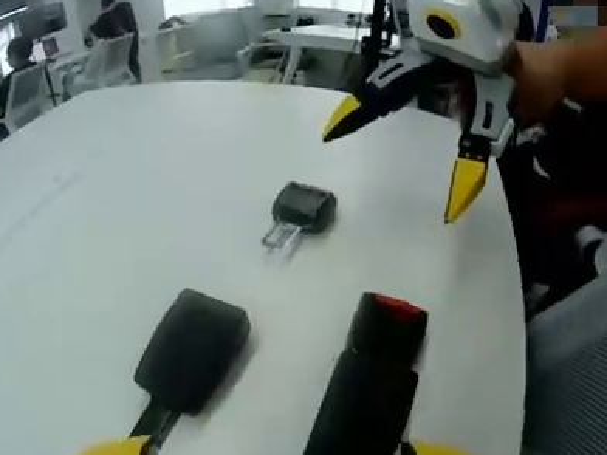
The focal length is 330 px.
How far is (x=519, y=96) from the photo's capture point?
229 millimetres

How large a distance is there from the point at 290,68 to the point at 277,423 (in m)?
2.555

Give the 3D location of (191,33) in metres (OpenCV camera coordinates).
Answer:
(-1.123, -2.164, 2.964)

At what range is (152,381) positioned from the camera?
0.157 metres

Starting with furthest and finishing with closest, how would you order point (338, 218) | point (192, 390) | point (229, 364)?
point (338, 218)
point (229, 364)
point (192, 390)

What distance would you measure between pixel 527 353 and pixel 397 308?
15.0cm

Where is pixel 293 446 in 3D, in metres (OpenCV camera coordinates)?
(-0.003, 0.122, 0.155)

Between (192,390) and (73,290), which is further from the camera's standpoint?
(73,290)

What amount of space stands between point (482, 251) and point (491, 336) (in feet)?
0.333

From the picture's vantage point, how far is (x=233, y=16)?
291.5cm

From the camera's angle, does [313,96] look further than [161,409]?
Yes

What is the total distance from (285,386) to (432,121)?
1.826 ft

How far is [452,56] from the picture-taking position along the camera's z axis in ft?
0.742

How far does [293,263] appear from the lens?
26.3 cm

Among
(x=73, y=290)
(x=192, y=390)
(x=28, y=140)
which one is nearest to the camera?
(x=192, y=390)

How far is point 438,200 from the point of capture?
0.355m

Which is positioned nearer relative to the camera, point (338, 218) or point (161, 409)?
point (161, 409)

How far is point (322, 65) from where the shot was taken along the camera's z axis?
2648 mm

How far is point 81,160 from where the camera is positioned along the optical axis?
1.328 feet

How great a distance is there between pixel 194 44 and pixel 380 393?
12.281ft

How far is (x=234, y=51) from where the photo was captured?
10.085ft

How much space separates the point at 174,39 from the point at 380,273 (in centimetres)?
372.4

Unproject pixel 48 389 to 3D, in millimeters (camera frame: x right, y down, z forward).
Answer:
(-178, 106, 157)
